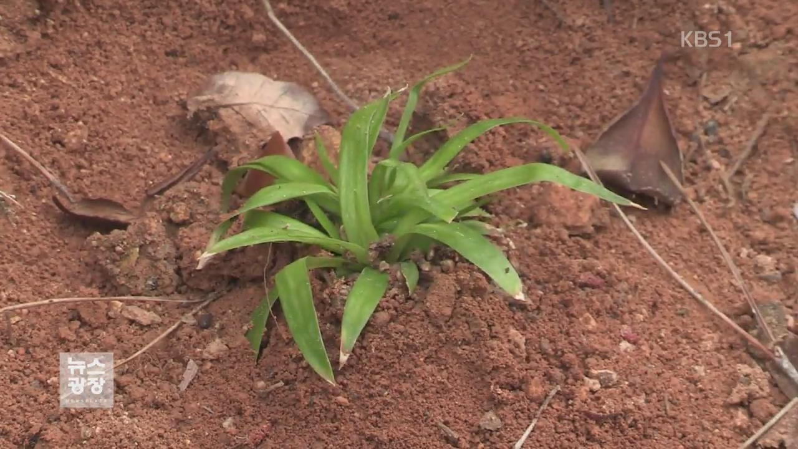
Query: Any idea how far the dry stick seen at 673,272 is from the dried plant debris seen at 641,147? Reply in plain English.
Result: A straight line from the dry stick seen at 673,272 to the dried plant debris seen at 641,147 would be 1.9 inches long.
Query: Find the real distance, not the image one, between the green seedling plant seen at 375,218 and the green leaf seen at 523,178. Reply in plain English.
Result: The real-world distance between the green seedling plant seen at 375,218 and the green leaf seen at 523,178 is approximately 2.0 inches.
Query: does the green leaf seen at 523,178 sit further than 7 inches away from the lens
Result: yes
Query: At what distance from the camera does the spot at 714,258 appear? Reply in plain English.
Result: Looking through the camera, the spot at 714,258 is about 13.8 inches away.
